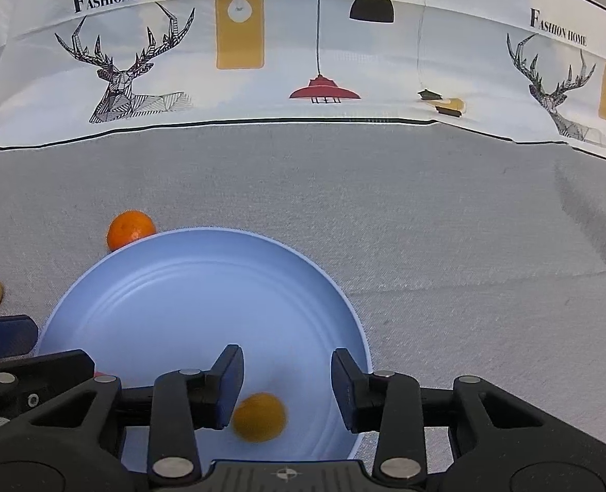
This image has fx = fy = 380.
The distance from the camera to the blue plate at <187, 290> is 24.5 cm.
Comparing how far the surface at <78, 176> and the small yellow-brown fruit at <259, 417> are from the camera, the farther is the surface at <78, 176>.
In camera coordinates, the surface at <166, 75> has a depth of 43.4 cm.
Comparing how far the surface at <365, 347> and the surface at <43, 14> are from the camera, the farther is the surface at <43, 14>.
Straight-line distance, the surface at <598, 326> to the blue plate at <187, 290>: 32.8 cm.
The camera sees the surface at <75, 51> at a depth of 40.8 cm.
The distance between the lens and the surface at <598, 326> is 24.8 cm.
